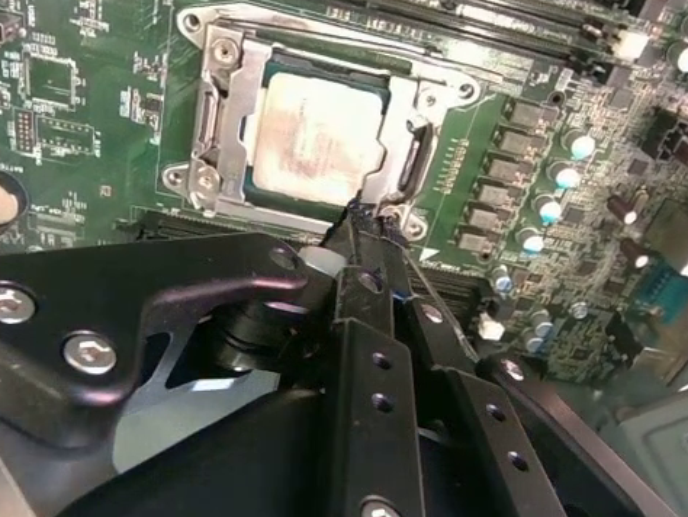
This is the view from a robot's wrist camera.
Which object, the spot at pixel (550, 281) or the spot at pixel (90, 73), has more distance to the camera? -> The spot at pixel (550, 281)
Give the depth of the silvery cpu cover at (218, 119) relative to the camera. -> 197 mm
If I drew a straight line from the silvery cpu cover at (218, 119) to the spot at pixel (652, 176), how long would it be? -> 161 mm
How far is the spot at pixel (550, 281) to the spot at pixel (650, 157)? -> 62 mm
